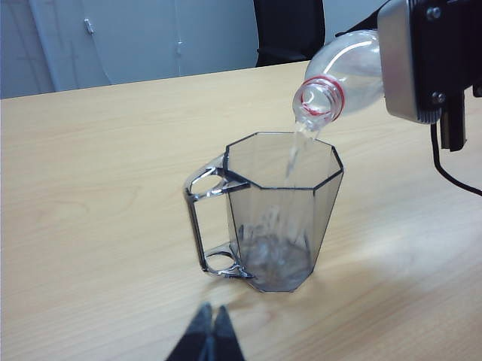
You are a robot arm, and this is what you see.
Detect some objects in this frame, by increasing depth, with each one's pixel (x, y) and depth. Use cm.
transparent gray plastic pitcher: [278, 222]; 21.9 cm
black office chair: [289, 31]; 163.6 cm

